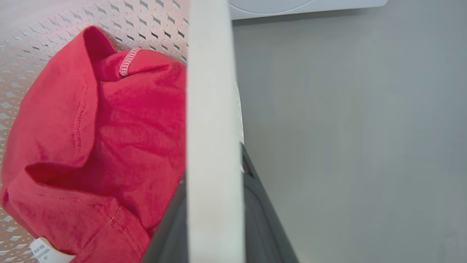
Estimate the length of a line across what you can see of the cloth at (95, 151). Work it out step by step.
Physical span ≈ 15.8 cm
Edges: (51, 242), (145, 50)
Span in the image = √((145 - 51)² + (242 - 50)²) = 214 px
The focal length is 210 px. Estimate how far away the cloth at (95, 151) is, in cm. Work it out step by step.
Distance from the camera = focal length · physical span / span in the image = 210 · 15.8 / 214 = 15.5 cm
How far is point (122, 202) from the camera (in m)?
0.152
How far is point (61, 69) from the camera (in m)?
0.160
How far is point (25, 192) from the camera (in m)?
0.129
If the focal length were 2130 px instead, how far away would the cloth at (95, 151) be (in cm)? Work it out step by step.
Distance from the camera = focal length · physical span / span in the image = 2130 · 15.8 / 214 = 157.3 cm
